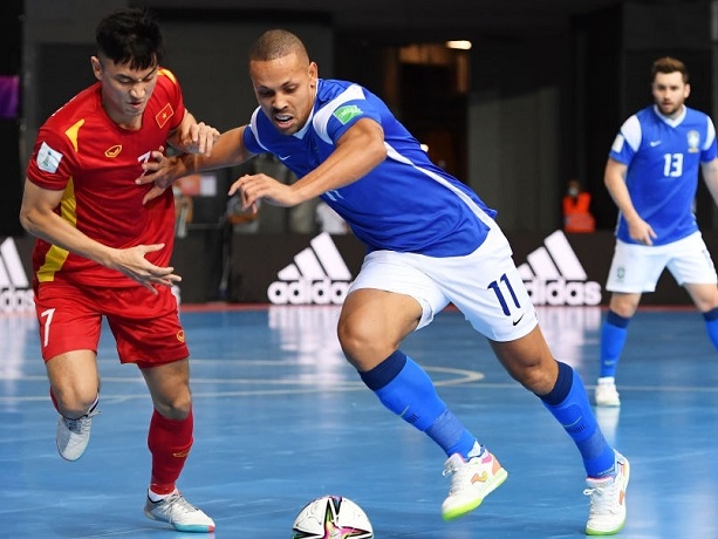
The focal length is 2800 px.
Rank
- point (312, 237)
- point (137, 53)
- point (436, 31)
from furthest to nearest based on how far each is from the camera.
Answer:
point (436, 31)
point (312, 237)
point (137, 53)

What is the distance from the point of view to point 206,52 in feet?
165

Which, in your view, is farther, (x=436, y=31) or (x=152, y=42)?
(x=436, y=31)

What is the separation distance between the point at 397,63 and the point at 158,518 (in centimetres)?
5317

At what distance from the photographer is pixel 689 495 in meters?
11.7

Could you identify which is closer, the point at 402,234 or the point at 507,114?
the point at 402,234

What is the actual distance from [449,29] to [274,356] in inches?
1366

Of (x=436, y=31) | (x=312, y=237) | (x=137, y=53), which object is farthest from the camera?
(x=436, y=31)

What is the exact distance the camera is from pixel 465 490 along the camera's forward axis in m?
10.3

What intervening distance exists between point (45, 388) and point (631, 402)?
14.5 ft

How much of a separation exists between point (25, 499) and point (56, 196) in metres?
1.86

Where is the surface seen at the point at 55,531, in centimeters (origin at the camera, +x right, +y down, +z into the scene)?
(-114, 99, 1055)

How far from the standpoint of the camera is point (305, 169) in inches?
430

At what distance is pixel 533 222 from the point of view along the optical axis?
59.2 metres

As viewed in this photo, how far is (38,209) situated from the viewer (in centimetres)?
1034

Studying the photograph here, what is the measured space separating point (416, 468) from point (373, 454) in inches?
32.5

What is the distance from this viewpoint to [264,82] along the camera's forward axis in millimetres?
9945

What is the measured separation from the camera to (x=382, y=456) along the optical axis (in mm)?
13819

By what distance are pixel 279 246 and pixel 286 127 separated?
28.9 meters

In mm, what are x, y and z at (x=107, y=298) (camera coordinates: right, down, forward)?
(-980, 112, 10896)

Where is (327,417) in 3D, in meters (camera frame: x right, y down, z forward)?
(-0.19, 0.88, 16.64)

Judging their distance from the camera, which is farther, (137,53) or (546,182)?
(546,182)

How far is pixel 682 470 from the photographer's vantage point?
12882 mm
